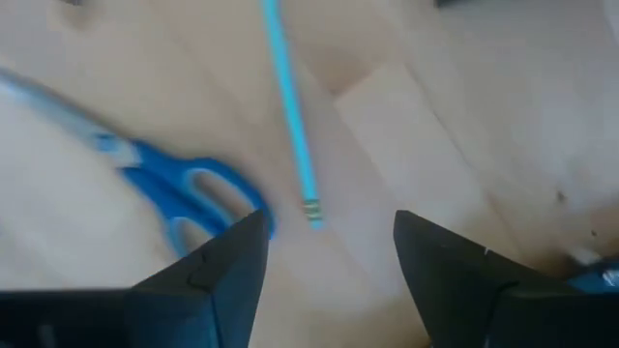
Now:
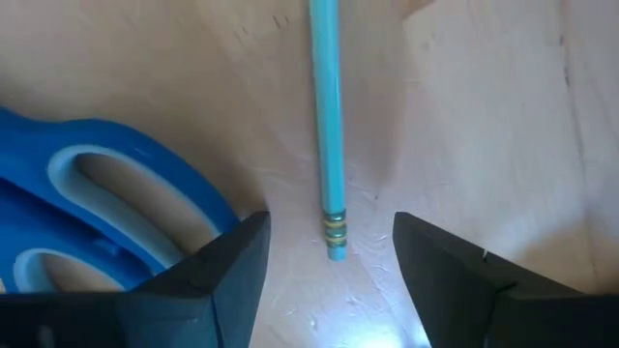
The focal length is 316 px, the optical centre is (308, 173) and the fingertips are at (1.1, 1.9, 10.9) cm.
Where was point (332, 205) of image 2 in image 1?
[306, 195]
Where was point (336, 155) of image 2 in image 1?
[307, 169]
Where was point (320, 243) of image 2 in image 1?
[305, 218]
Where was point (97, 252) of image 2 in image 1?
[204, 219]
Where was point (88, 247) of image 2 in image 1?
[200, 217]
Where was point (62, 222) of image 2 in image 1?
[184, 206]
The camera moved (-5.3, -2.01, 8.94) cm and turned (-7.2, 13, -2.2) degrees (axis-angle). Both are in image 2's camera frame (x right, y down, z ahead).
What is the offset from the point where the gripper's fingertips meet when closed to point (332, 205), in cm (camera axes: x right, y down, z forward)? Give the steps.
In image 1: (306, 195)
Lens distortion: small
Corrected for the turn = (306, 195) rotated by (7.2, -13, 2.2) degrees = (233, 154)
Parallax in x = 233 - 332 = -99 px
Pixels from centre = 233 - 308 = -75 px
Depth = (focal length * move right - pixels from centre * move ahead) / parallax = (316 * (-5.3) - (-75) * 8.94) / (-99) = (-1674.8 - (-670.5)) / (-99) = -1004.3 / (-99) = 10.1 cm
Right of the camera = (x - centre x) * depth / focal length = (332 - 308) * 10.1 / 316 = 0.8 cm
Down from the camera = (y - centre y) * depth / focal length = (205 - 173) * 10.1 / 316 = 1.0 cm
Offset = (right, down, depth) - fingertips = (0.8, 1.0, 10.1) - (1.1, 1.9, 10.9) = (-0.3, -0.9, -0.8) cm
Would the fingertips close on that exact spot? maybe
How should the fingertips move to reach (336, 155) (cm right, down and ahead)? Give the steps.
In image 1: (307, 169)
Lens distortion: small
Corrected for the turn = (307, 169) rotated by (7.2, -13, 2.2) degrees = (234, 127)
Parallax in x = 234 - 336 = -102 px
Pixels from centre = 234 - 308 = -74 px
Depth = (focal length * move right - pixels from centre * move ahead) / parallax = (316 * (-5.3) - (-74) * 8.94) / (-102) = (-1674.8 - (-661.56)) / (-102) = -1013.24 / (-102) = 9.9 cm
Right of the camera = (x - centre x) * depth / focal length = (336 - 308) * 9.9 / 316 = 0.9 cm
Down from the camera = (y - centre y) * depth / focal length = (155 - 173) * 9.9 / 316 = -0.6 cm
Offset = (right, down, depth) - fingertips = (0.9, -0.6, 9.9) - (1.1, 1.9, 10.9) = (-0.2, -2.5, -1.0) cm
Would the fingertips close on that exact spot? no
